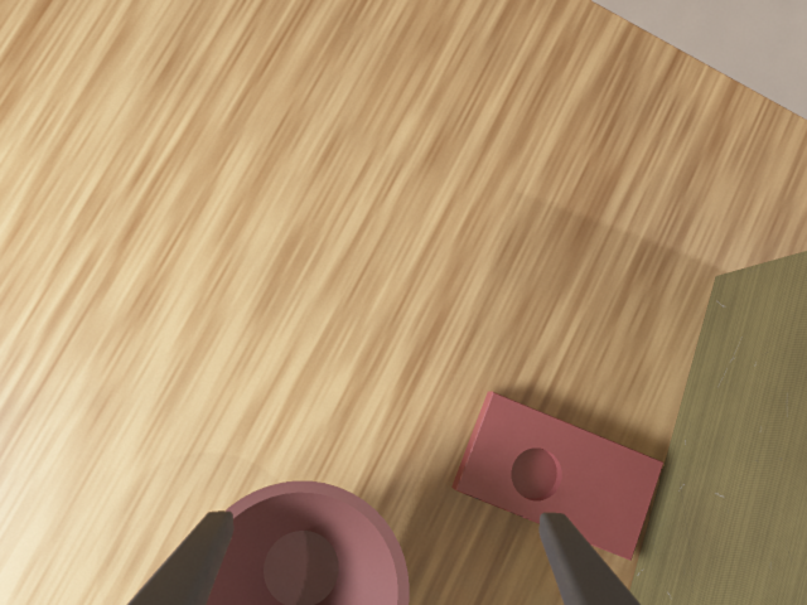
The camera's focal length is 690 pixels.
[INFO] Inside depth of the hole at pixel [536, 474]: 0.6 centimetres
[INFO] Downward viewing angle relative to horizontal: 81 deg
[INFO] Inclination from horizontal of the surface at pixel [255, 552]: 59 deg
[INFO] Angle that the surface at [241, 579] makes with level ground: 60 deg
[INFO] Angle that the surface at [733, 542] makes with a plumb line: 0 deg
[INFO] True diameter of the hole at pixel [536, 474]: 2.3 centimetres
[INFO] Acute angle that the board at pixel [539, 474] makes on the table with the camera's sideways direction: 22 deg
